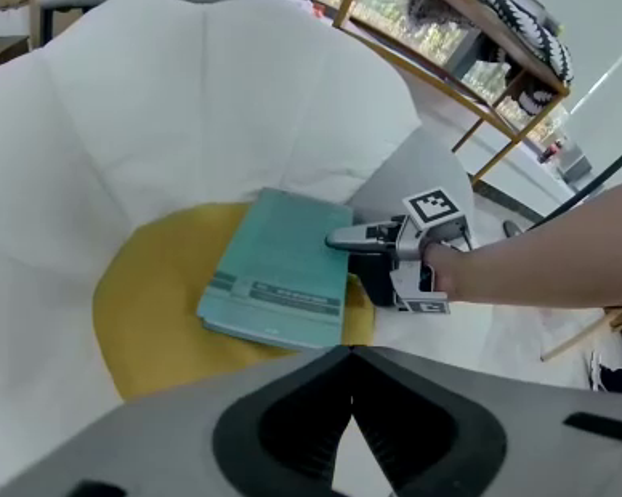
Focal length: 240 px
Is the spot at pixel 281,159 farther from the camera than the spot at pixel 533,122?
a: Yes
b: No
b
Taking 540 millimetres as the threshold, is the spot at pixel 281,141 beyond it from the camera?
a: No
b: Yes
a
The spot at pixel 449,100 or the spot at pixel 242,268: which one is nearer the camera?
a: the spot at pixel 449,100
b: the spot at pixel 242,268
b
What's the front-to-back distance from the spot at pixel 244,257 to the spot at pixel 537,132, relative to the camera?
a: 725 millimetres
b: 1510 millimetres
a
Distance between the spot at pixel 533,122 and the spot at pixel 242,268 please
a: 3730 millimetres
b: 1802 millimetres
c: 871 millimetres
c
How far is the spot at pixel 537,132 located from the spot at pixel 449,100?
a: 543 millimetres
b: 939 millimetres
b
Estimate, in the real 3D scene, the distance from the spot at pixel 281,159 to the spot at pixel 281,141.
32 millimetres.
